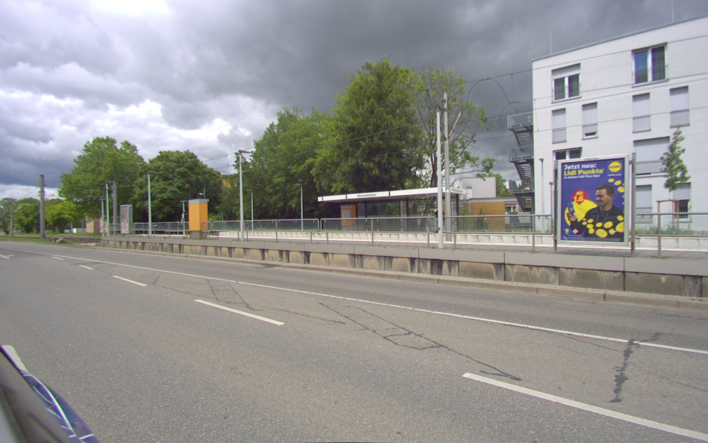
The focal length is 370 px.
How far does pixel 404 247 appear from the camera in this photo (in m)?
10.9

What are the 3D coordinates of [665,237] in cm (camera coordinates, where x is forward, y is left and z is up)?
(739, -637, -34)

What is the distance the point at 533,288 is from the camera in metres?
8.30

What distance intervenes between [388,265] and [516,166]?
3078 centimetres

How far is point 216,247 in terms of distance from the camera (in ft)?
57.5

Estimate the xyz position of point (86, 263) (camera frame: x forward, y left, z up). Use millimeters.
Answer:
(16221, 11557, -1830)

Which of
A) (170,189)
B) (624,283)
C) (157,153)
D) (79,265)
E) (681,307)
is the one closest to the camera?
(681,307)

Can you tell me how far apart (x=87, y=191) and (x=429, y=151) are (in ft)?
202

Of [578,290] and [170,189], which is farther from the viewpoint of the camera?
[170,189]

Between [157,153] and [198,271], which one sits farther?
[157,153]

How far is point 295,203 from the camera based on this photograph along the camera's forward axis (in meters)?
42.6

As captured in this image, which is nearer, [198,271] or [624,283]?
[624,283]

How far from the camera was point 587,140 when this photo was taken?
26653 millimetres

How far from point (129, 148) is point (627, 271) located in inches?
3077

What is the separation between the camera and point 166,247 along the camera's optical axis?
20821 mm

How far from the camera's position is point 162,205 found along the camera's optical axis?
61.0 meters

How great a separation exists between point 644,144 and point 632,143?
0.70 m

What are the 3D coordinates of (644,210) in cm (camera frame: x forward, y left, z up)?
(753, -604, 18)

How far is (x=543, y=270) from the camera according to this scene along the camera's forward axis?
8.59 metres

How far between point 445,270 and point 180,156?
6379cm

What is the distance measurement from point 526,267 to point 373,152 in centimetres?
1923

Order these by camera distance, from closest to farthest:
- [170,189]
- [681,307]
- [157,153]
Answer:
[681,307]
[170,189]
[157,153]

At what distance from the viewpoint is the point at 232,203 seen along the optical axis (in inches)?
2171
